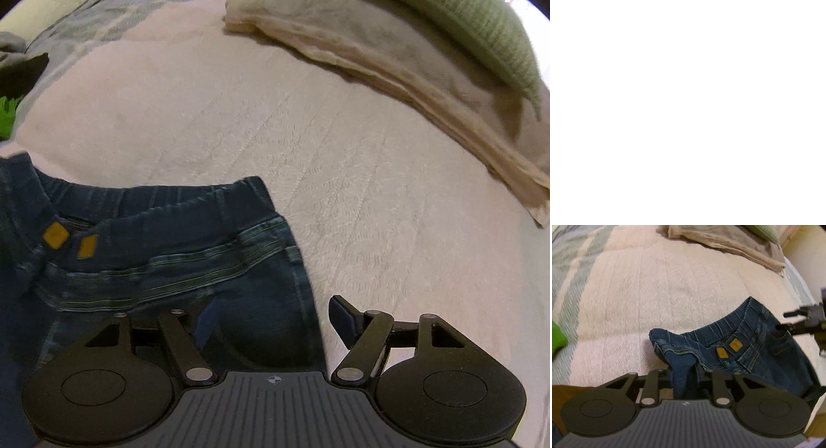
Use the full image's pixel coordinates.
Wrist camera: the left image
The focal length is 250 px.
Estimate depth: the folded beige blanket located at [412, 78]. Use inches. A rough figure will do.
approximately 11 in
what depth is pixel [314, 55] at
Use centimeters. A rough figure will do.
approximately 29 cm
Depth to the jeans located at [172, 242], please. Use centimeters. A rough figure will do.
approximately 22 cm
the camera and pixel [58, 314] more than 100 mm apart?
yes
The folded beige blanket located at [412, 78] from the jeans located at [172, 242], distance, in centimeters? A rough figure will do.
approximately 37 cm
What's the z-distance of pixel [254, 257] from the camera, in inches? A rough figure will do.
approximately 9 in
